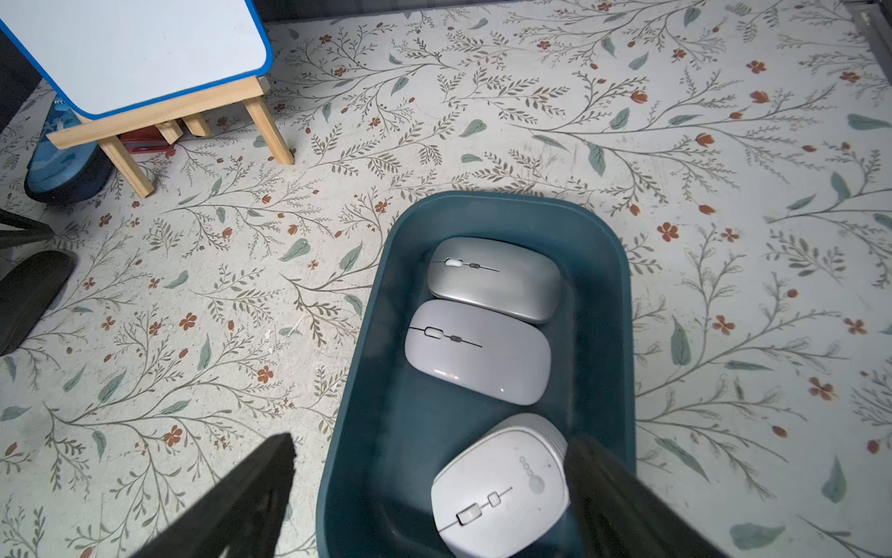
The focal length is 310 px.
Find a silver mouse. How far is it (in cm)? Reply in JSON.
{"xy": [493, 280], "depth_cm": 24.9}
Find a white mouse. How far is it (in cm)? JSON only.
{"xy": [502, 482], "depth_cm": 19.1}
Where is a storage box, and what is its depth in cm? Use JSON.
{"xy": [367, 386], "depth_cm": 21.3}
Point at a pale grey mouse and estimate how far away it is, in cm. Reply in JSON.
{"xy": [478, 353], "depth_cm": 22.9}
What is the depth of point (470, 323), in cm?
23.9
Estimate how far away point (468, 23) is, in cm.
41.3
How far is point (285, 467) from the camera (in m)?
0.091
